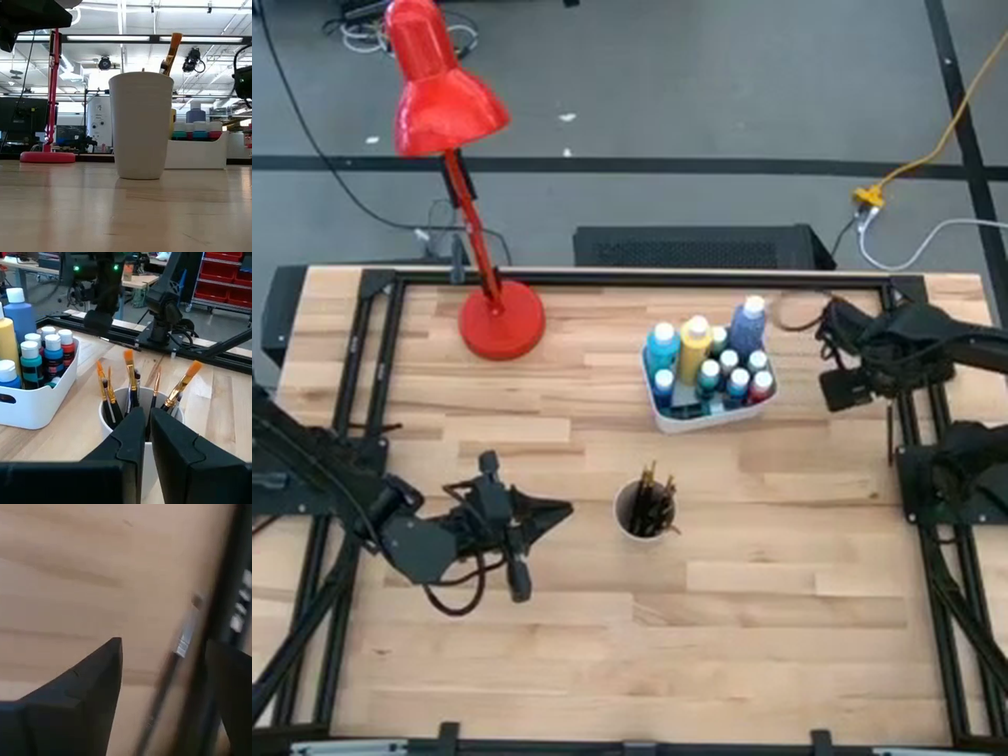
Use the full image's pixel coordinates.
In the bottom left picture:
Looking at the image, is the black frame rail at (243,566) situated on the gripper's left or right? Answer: right
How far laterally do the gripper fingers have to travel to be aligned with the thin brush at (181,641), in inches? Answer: right by 0.5 in
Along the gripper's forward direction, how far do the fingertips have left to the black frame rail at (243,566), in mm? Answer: about 43 mm
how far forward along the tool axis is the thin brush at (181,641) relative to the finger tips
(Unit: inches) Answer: about 1.6 in
